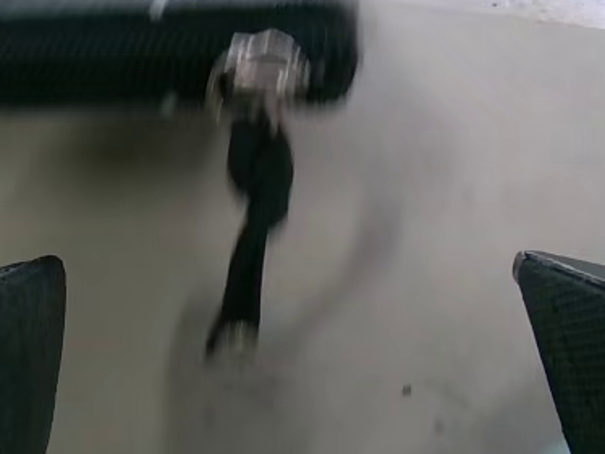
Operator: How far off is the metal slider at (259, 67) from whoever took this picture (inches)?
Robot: 4.1 inches
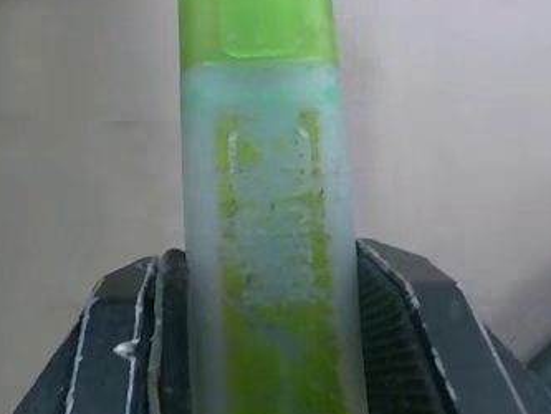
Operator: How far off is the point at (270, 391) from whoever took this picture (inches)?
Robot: 3.3 inches
